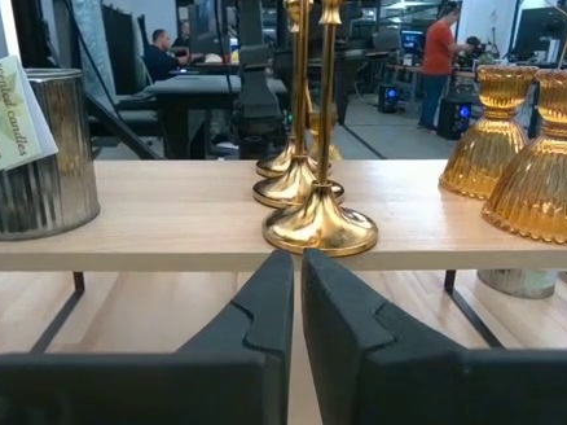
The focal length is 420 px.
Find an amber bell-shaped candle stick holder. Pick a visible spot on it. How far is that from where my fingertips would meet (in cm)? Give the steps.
Where the fingertips would meet: pixel (299, 264), depth ≈ 10.9 cm
Amber bell-shaped candle stick holder: pixel (550, 200), depth ≈ 23.7 cm
Forward = object depth − fingertip depth = 23.7 − 10.9 = 12.8 cm
Right of the fingertips ≈ 15.5 cm
Down from the fingertips ≈ -1.5 cm
Straight-line distance = √(forward² + right² + down²) = √(12.8² + 15.5² + (-1.5)²) = 20.2 cm
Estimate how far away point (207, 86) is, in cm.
120.0
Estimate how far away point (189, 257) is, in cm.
22.7
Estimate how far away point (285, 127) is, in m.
0.750
